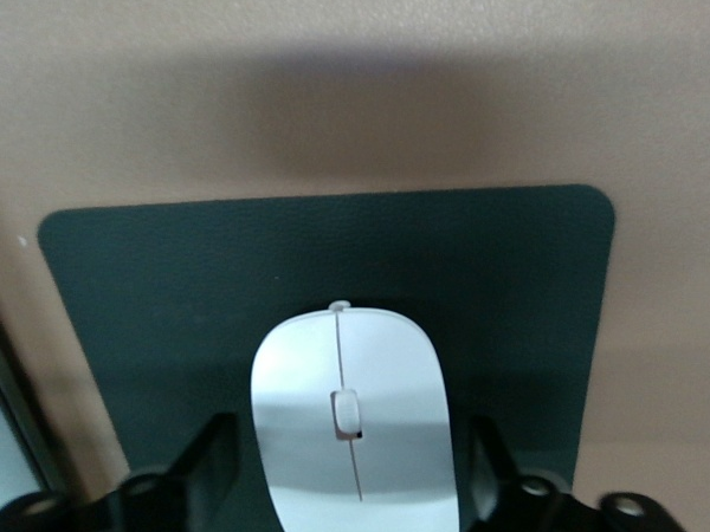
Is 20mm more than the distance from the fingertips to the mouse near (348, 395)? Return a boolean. False
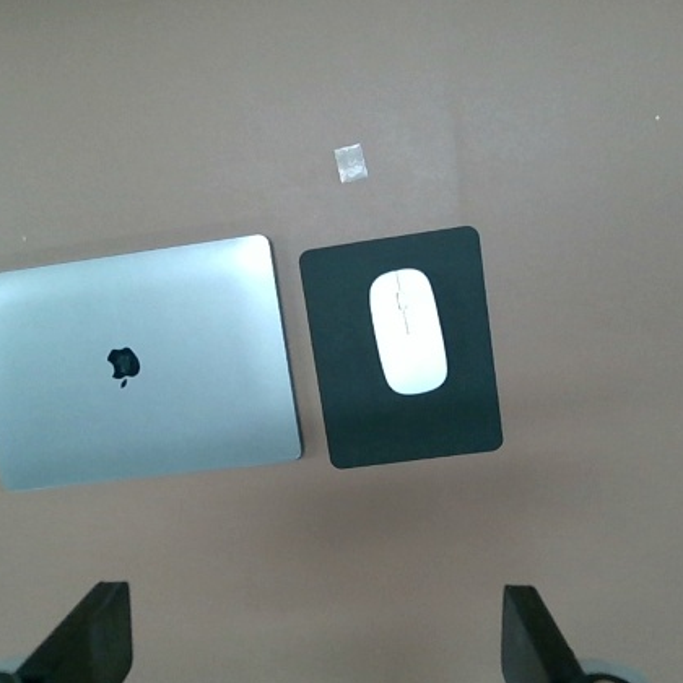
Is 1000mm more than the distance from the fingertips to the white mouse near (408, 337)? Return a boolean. True
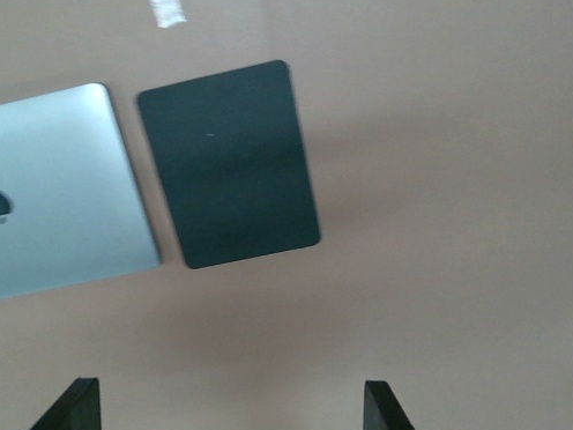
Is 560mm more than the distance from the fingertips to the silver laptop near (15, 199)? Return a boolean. True
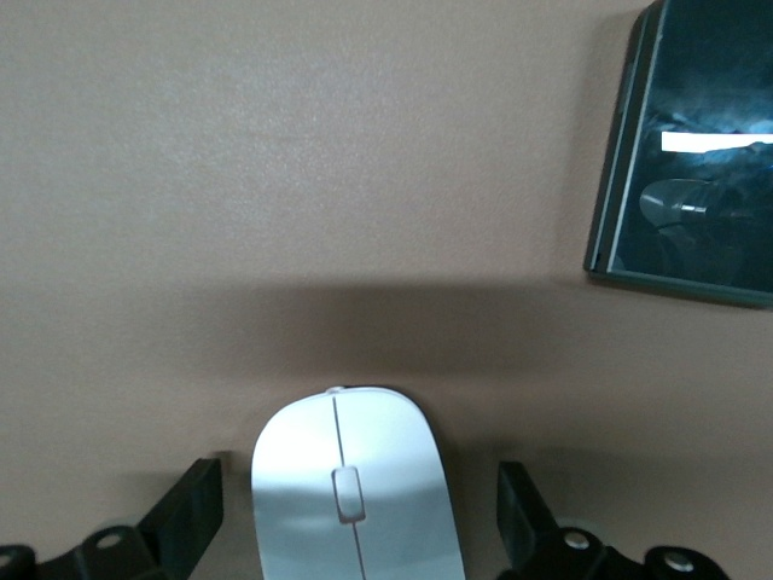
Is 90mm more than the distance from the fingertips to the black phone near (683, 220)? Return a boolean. False
